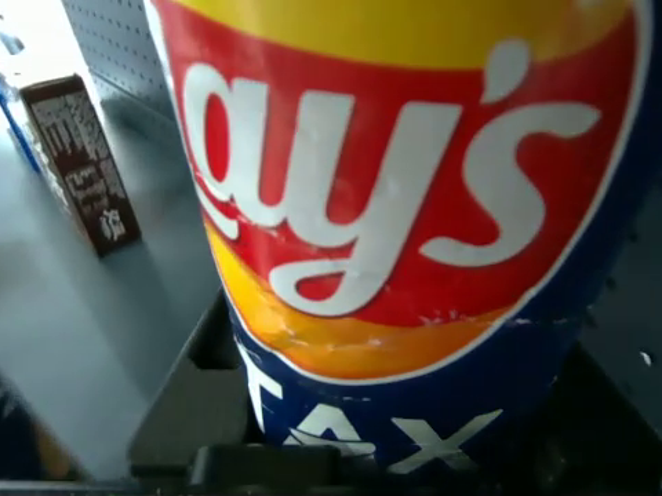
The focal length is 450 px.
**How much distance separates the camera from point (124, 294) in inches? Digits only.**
14.8

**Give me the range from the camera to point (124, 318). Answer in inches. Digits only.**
14.0

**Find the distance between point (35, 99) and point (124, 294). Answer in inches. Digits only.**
6.2

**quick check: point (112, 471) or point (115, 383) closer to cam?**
point (112, 471)

